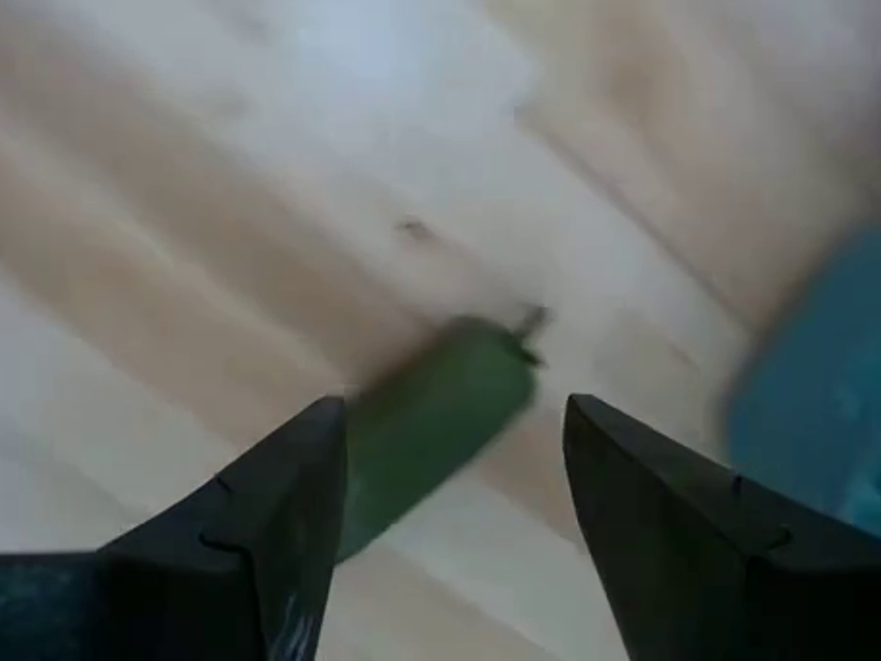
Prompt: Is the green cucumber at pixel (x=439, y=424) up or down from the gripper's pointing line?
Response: down

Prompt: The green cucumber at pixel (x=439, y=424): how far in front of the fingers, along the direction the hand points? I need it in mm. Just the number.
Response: 86

